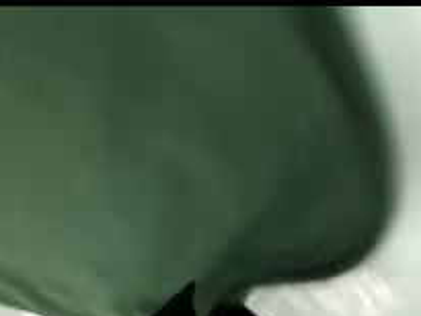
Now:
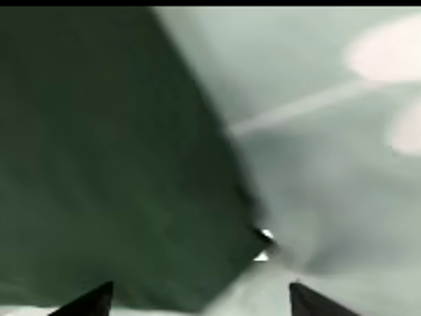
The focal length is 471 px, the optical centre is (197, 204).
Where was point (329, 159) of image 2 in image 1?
out of view
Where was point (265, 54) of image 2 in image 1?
out of view
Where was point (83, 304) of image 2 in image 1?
on the gripper
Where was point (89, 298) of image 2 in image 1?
on the gripper
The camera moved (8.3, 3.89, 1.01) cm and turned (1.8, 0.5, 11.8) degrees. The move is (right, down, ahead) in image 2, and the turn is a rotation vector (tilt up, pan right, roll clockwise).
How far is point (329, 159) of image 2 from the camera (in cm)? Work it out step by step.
In image 1: out of view, so can't triangulate
Depth by eye ≈ 14.8 cm
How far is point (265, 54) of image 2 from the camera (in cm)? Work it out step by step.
In image 1: out of view, so can't triangulate
Depth by eye ≈ 13.6 cm
